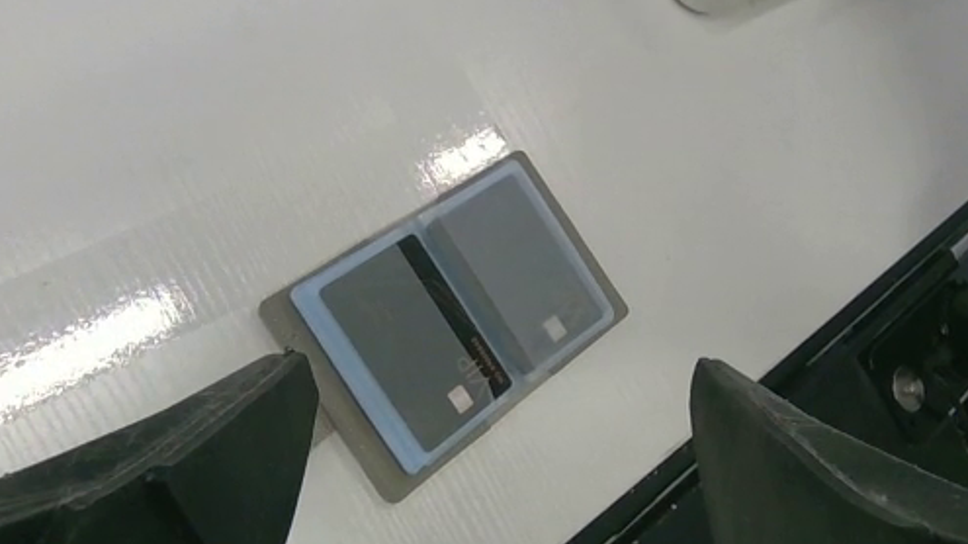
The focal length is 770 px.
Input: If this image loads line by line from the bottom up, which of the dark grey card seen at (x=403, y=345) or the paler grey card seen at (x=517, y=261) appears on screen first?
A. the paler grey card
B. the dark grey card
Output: B. the dark grey card
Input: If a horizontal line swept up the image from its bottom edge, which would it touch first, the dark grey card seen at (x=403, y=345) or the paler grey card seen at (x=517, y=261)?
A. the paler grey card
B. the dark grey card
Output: B. the dark grey card
